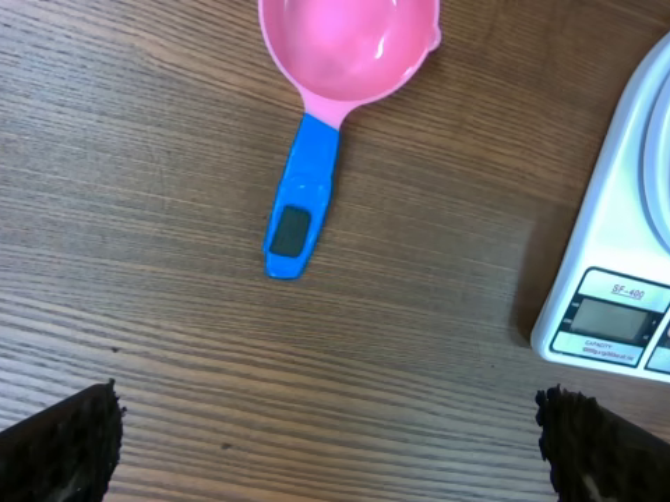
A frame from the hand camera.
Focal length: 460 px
TCP to the blue handle at x=306, y=183, side/vertical/depth components?
Answer:
left 1.5 centimeters, up 0.9 centimeters, forward 13.1 centimeters
How far left or right should I steer the arm to line up with the scale at x=651, y=315?
1) right 18.4 centimeters
2) left 18.4 centimeters
Answer:
1
If the hand keeps moving straight where it points, how far until the fingertips are level with the pink scoop at x=349, y=46?
1) 16.6 centimeters
2) 9.4 centimeters
3) 3.0 centimeters
4) 5.3 centimeters
Answer:
1
From the camera, how far is the scale at x=651, y=315?
1) 49.0 centimeters
2) 26.6 centimeters
3) 14.4 centimeters
Answer:
2
